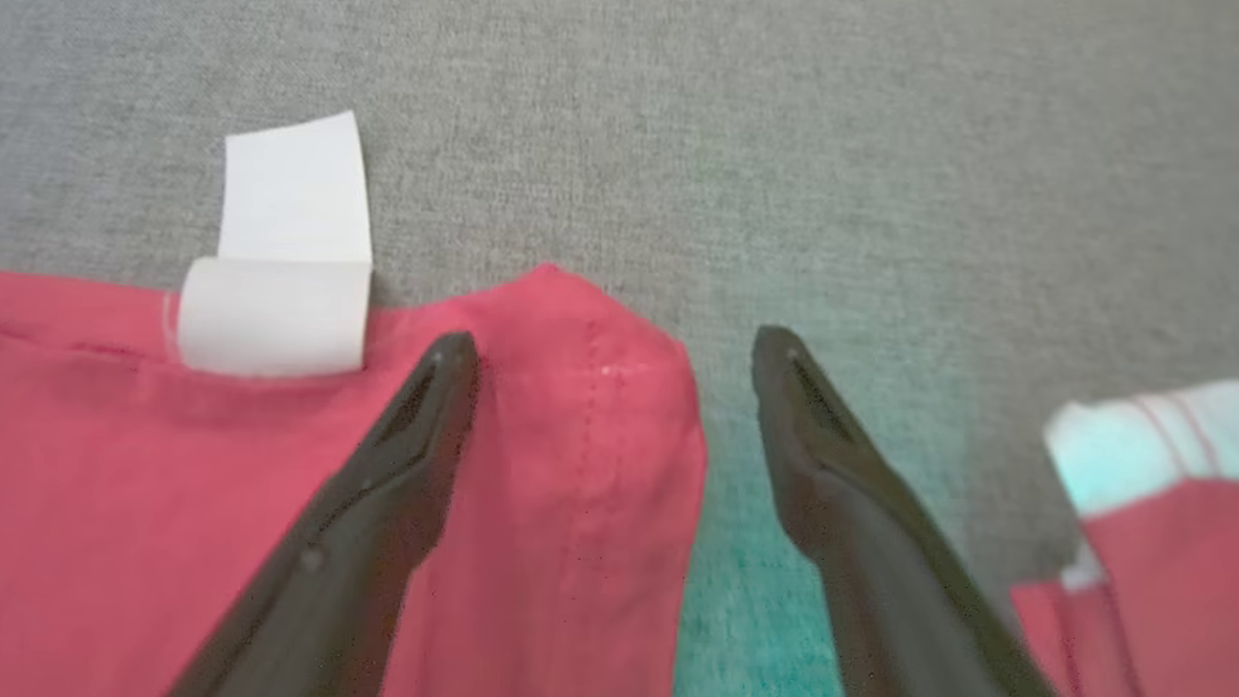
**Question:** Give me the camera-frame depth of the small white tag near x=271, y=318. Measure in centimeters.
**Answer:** 10.7 centimeters.

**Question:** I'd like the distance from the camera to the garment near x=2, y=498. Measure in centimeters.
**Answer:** 9.8 centimeters.

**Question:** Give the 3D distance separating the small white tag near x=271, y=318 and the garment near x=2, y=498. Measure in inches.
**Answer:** 1.8 inches.

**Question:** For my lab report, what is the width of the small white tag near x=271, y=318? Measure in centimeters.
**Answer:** 2.7 centimeters.

